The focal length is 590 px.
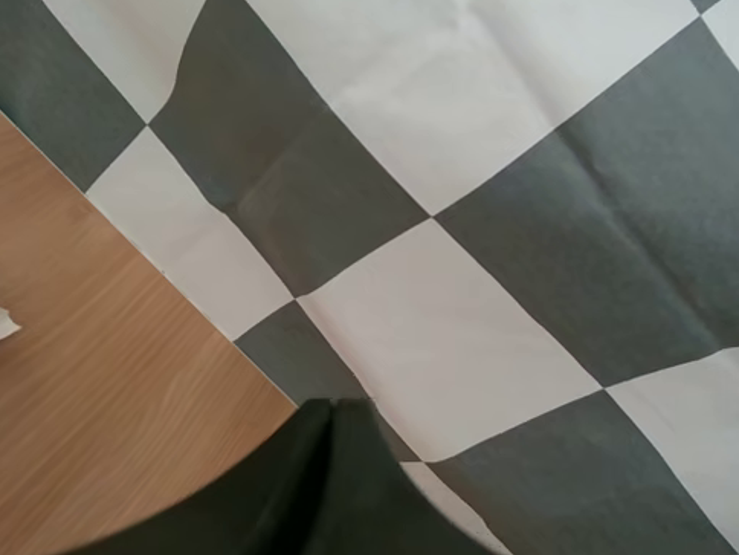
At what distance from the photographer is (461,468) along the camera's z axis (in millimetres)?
442

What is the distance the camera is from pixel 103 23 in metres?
0.369

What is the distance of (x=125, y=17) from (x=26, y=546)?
306 mm

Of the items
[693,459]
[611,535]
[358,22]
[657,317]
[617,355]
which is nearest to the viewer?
[358,22]

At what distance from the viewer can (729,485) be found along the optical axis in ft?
1.189

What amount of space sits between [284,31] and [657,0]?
17.4 centimetres

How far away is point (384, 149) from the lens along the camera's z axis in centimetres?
30.6

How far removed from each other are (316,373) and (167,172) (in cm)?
18.4

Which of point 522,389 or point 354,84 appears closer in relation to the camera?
point 354,84

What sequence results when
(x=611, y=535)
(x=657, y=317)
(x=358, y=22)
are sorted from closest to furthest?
1. (x=358, y=22)
2. (x=657, y=317)
3. (x=611, y=535)

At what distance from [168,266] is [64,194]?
8.9 centimetres

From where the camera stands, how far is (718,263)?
11.07 inches

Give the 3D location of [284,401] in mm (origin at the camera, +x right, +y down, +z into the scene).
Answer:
(-69, 102, 500)

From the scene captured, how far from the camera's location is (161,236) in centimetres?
45.0

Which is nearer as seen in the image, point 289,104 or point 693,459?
point 289,104

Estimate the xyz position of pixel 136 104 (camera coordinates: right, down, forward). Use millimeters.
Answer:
(-153, -115, 396)

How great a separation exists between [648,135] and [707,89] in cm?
3.1

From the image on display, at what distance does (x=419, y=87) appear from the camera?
28.3cm

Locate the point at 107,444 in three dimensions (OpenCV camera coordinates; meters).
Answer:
(-0.167, 0.106, 0.391)

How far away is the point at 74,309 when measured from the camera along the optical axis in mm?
414

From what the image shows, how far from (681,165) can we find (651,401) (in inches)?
6.06

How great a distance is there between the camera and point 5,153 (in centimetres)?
42.7

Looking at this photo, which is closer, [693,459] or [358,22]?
[358,22]
